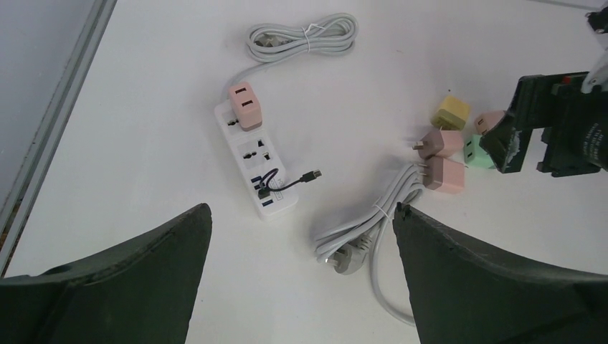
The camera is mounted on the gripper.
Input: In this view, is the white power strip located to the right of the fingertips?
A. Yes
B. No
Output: B
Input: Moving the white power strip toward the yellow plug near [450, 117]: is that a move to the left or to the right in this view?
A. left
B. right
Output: B
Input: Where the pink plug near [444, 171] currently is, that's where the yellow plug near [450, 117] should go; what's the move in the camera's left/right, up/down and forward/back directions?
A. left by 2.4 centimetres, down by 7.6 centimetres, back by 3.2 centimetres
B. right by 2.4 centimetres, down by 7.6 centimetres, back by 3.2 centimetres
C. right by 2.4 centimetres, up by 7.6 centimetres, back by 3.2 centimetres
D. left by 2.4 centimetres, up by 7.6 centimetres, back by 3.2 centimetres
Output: A
